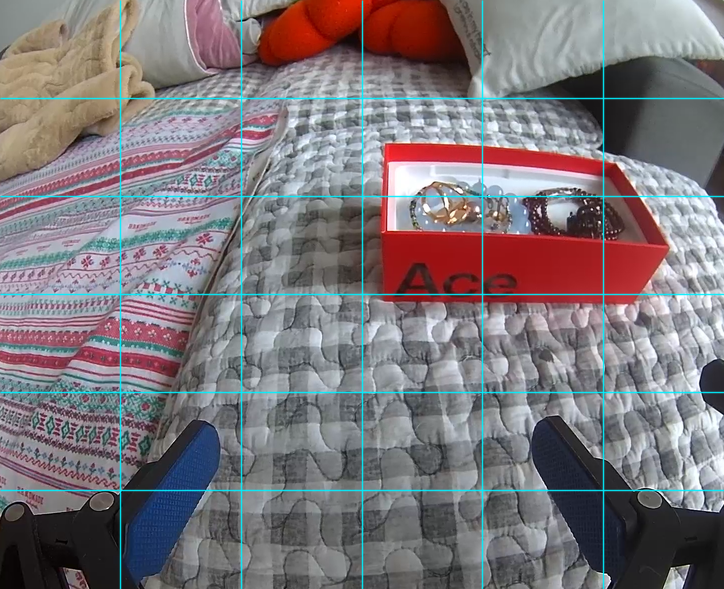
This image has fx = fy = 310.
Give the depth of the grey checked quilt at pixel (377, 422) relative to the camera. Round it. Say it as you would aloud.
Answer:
Eighteen centimetres.
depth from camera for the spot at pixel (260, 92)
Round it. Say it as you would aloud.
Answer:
Fifty-seven centimetres.
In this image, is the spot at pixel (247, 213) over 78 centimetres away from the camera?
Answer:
Nope.
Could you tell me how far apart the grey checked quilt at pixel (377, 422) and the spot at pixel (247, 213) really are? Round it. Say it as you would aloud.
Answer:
Twenty-three centimetres.
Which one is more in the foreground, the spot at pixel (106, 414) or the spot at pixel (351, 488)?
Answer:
The spot at pixel (351, 488).
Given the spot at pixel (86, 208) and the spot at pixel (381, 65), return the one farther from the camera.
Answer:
The spot at pixel (381, 65).
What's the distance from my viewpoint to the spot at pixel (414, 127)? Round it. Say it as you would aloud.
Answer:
Thirty-eight centimetres.
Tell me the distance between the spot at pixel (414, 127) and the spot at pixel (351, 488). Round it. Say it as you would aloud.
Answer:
Thirty-six centimetres.
